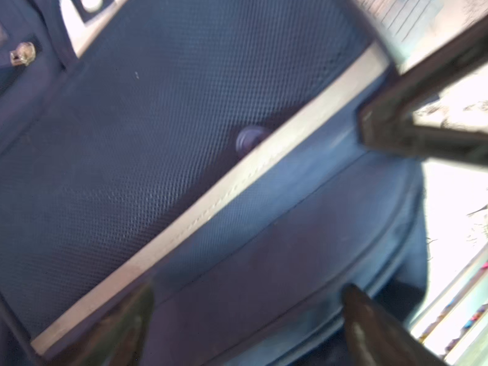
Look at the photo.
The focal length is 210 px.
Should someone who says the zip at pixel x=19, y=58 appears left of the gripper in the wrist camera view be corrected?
No
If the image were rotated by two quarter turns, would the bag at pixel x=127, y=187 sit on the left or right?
Right
